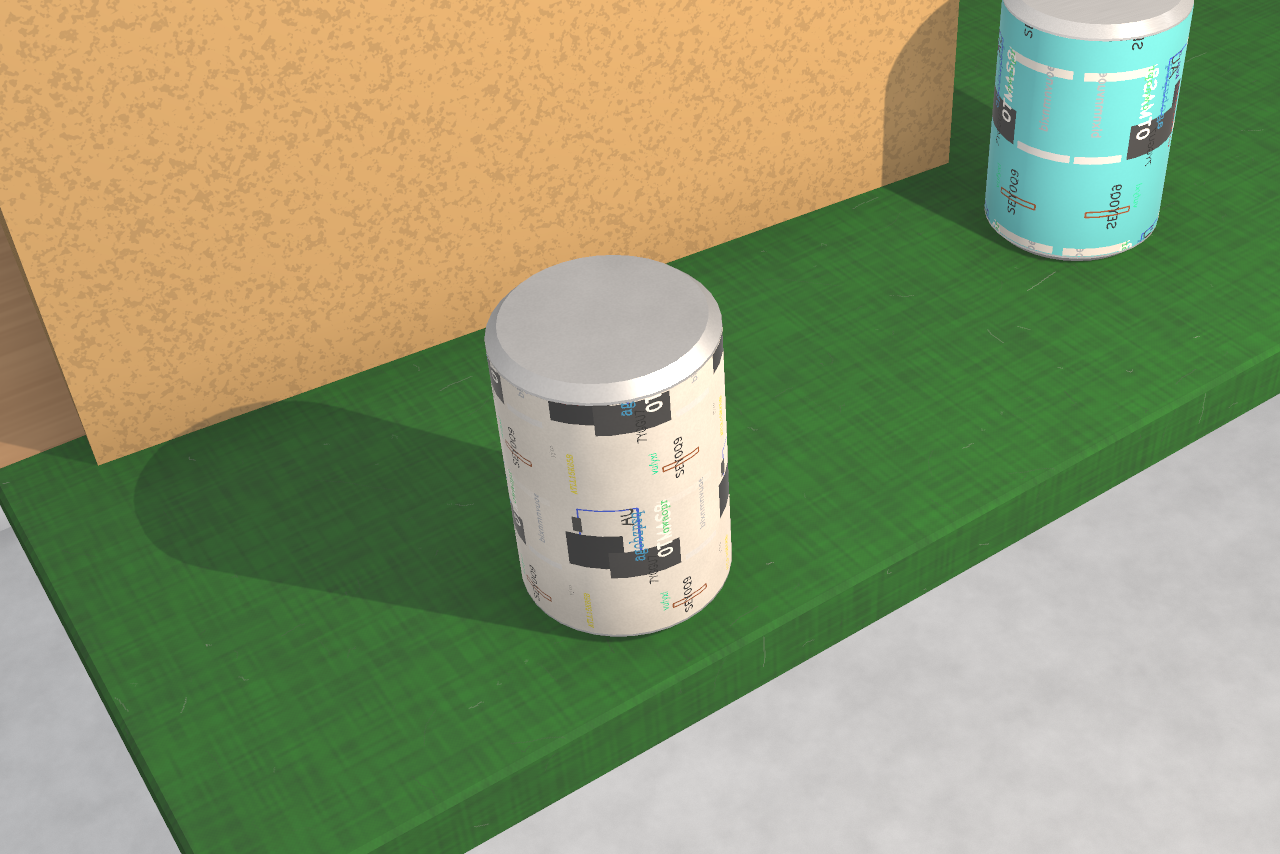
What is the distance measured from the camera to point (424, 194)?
0.64 m

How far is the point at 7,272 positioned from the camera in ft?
2.44

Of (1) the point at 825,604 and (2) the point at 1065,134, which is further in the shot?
(2) the point at 1065,134

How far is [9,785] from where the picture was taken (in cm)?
151.0

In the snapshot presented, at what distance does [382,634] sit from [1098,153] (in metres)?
0.34

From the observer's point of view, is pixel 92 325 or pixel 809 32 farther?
pixel 809 32

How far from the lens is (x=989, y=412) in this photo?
0.63 meters

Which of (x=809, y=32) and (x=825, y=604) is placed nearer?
(x=825, y=604)

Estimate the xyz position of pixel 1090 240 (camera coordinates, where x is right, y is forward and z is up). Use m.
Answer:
(0.188, 0.688, 0.078)

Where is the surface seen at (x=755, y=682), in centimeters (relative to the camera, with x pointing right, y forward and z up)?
(4.0, 56.7, -8.8)

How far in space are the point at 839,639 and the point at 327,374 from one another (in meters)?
0.24

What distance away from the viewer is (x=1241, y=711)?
1482 mm

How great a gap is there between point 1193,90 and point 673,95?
28.8 centimetres

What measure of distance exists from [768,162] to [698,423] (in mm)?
239

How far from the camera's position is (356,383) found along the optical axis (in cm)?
66.8

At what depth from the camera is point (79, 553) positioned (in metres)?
0.60

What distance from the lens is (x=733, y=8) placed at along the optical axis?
0.66m

